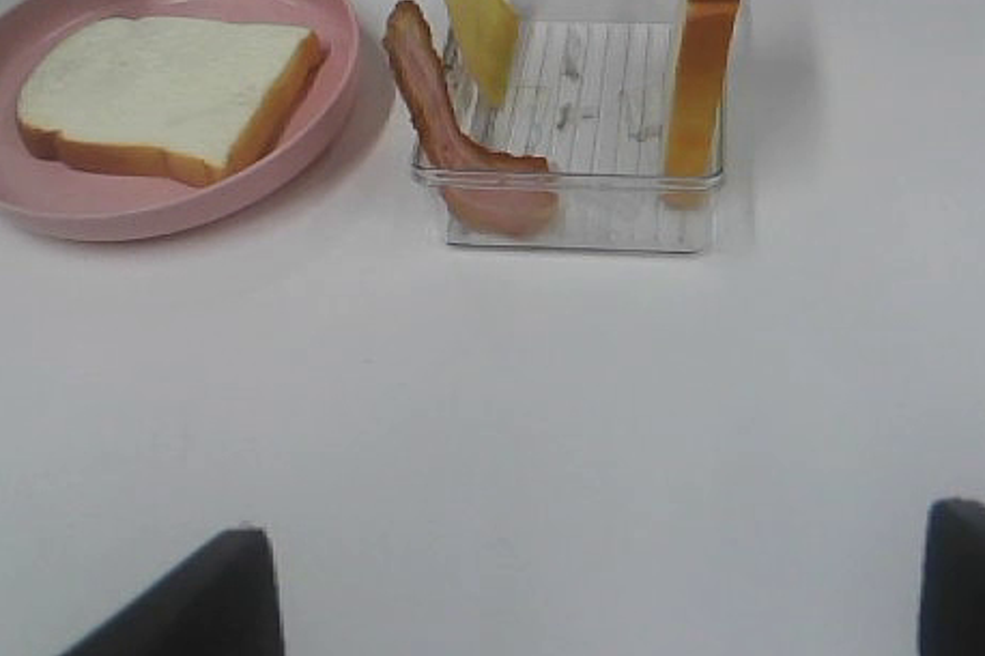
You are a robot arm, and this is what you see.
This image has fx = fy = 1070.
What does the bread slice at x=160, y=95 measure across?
13.1cm.

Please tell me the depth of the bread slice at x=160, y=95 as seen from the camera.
52.1cm.

